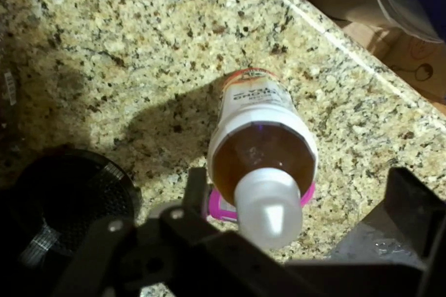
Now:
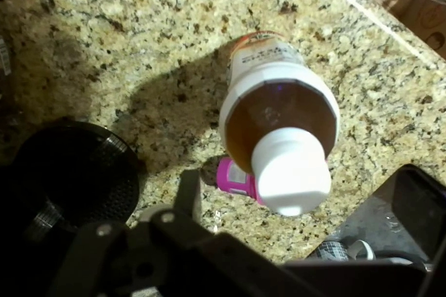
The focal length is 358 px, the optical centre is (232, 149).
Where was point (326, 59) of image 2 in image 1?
[313, 96]
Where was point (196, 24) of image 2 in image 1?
[192, 62]
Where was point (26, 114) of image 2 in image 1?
[28, 140]
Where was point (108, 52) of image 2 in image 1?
[109, 85]
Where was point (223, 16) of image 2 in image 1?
[218, 55]
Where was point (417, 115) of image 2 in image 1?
[400, 149]
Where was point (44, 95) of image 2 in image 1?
[46, 123]
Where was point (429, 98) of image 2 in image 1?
[411, 134]
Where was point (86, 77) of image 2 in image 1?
[87, 107]
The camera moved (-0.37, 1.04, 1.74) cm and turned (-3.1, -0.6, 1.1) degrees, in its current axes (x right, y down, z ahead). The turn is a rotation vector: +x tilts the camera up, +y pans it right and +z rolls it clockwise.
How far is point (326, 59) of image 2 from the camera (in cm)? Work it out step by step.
In image 1: (313, 96)
Lens distortion: small
Without the rotation = (313, 96) rotated by (3.1, 0.6, -1.1) degrees = (317, 74)
Parallax in y = 74 − 59 = 15 px
Pixels from centre = 74 − 149 = -75 px
Depth = (focal length × move down − pixels from centre × move ahead) ÷ parallax = (358 × 1.04 − (-75) × 1.74) ÷ 15 = (372.32 − (-130.5)) ÷ 15 = 502.82 ÷ 15 = 33.5 cm
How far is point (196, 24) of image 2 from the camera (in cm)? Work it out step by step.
In image 1: (192, 62)
Lens distortion: small
Without the rotation = (192, 62) rotated by (3.1, 0.6, -1.1) degrees = (193, 42)
Parallax in y = 42 − 24 = 18 px
Pixels from centre = 42 − 149 = -107 px
Depth = (focal length × move down − pixels from centre × move ahead) ÷ parallax = (358 × 1.04 − (-107) × 1.74) ÷ 18 = (372.32 − (-186.18)) ÷ 18 = 558.5 ÷ 18 = 31.0 cm
